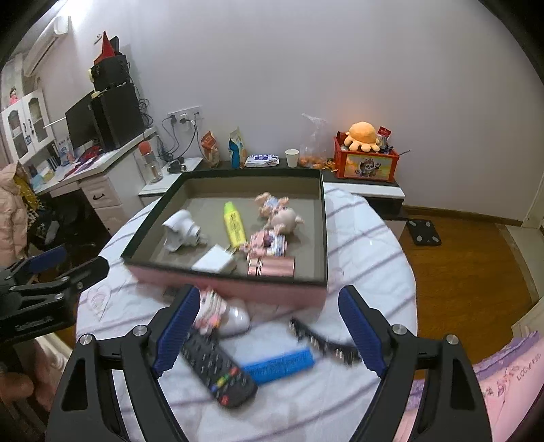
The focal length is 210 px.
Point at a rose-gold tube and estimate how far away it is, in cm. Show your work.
Location: (272, 267)
Endpoints: (249, 265), (294, 267)
Size in the image = √((294 - 249)² + (267 - 265)²) = 45 px
Physical size ≈ 5.0 cm
Distance = focal length · physical size / size in the image = 210 · 5.0 / 45 = 23.3 cm
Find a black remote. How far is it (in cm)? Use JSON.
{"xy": [217, 367], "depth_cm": 17.2}
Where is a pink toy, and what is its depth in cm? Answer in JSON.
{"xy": [211, 311], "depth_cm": 20.0}
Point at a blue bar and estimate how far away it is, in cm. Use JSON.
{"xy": [279, 366], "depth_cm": 17.9}
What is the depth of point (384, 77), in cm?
75.5
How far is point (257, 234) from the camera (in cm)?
29.6
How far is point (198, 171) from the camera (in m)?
0.40
